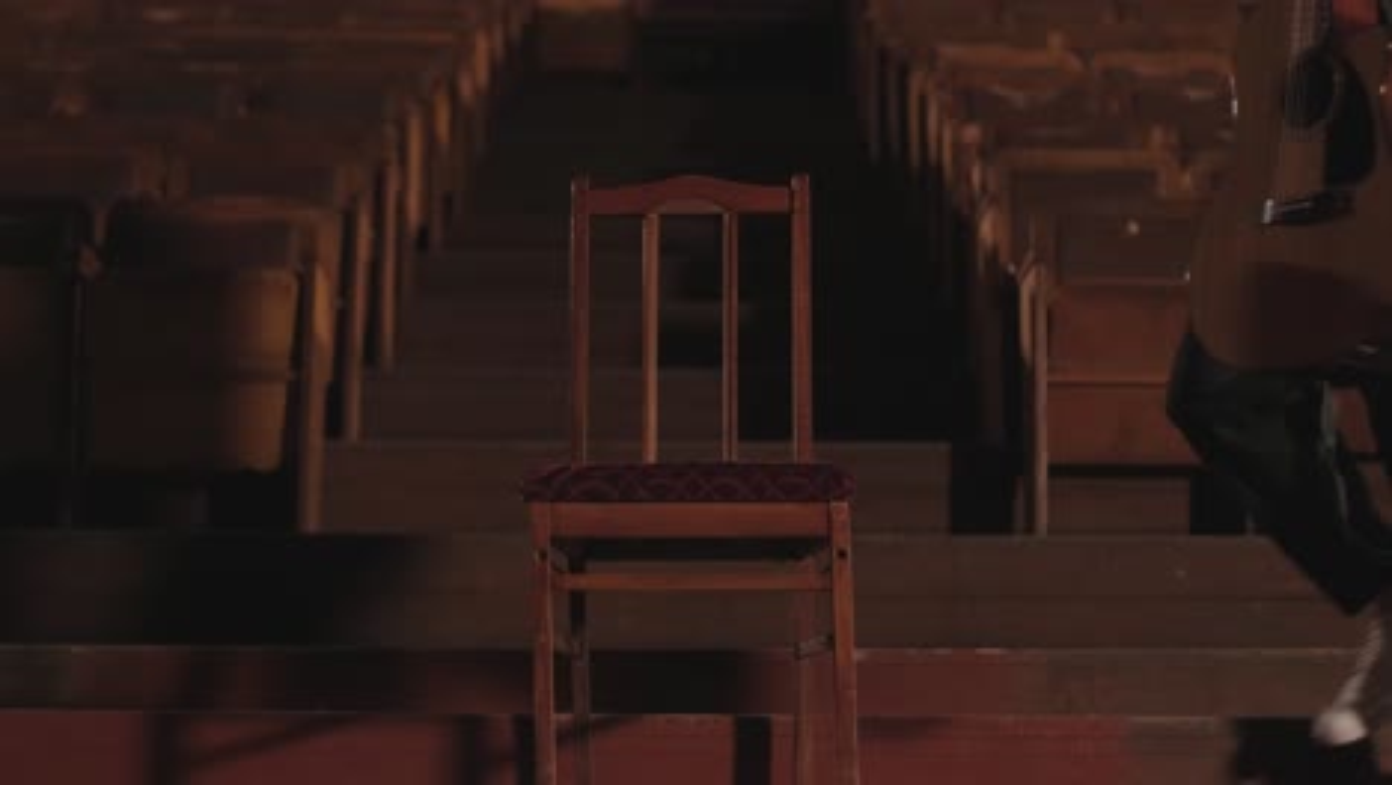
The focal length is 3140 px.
real length of the chair seat cushion: 0.45 meters
longest extent of the chair back slat @ <581, 322>: 0.42 meters
the chair backrest @ <730, 292> width (real): 0.37 meters
